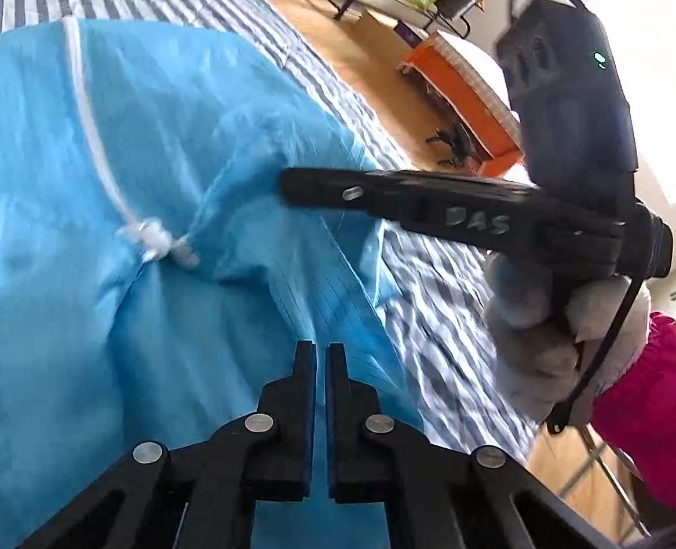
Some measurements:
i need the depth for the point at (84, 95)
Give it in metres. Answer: Roughly 0.142 m.
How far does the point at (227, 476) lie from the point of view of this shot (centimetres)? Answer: Somewhere near 6.0 cm.
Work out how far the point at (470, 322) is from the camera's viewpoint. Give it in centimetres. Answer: Close to 30.7 cm.
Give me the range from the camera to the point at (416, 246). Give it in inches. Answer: I'd estimate 11.9 in.
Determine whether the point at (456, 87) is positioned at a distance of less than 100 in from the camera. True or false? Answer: True.
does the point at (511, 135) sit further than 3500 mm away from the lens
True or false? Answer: False.
